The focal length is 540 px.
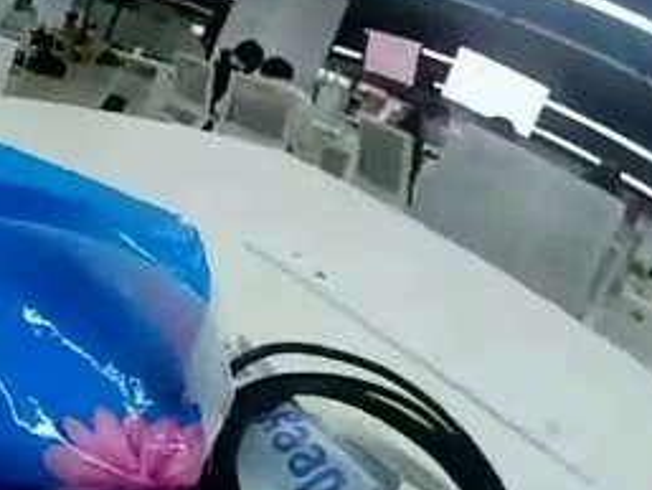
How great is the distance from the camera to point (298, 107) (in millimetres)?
2817

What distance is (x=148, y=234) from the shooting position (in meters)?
0.138

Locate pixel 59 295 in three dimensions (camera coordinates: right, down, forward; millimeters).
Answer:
(-65, 11, 119)

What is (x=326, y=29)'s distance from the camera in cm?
477.5

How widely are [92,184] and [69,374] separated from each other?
0.183ft

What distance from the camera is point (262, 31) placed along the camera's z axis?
186.05 inches

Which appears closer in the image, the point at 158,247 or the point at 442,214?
the point at 158,247

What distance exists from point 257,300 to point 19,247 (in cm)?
20.4

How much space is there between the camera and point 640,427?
0.442 metres

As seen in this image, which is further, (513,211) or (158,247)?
(513,211)

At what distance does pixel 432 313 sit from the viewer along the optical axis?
0.456m

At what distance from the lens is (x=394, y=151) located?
2.506 metres

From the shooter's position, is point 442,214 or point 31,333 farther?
point 442,214

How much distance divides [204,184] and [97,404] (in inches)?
17.96

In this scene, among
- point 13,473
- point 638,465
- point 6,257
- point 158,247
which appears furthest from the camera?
point 638,465

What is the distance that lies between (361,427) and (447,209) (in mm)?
1237

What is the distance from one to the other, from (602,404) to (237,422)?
0.431 meters

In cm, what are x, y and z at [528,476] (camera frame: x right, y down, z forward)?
(11.2, 11.8, 25.4)

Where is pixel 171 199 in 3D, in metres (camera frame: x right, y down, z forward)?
(-0.130, -0.041, 0.443)

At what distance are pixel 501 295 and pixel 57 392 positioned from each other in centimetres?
66.4

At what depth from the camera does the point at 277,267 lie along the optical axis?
390mm

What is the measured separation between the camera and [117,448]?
0.109 metres

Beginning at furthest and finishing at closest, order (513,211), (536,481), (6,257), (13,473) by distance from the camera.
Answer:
(513,211) → (536,481) → (6,257) → (13,473)
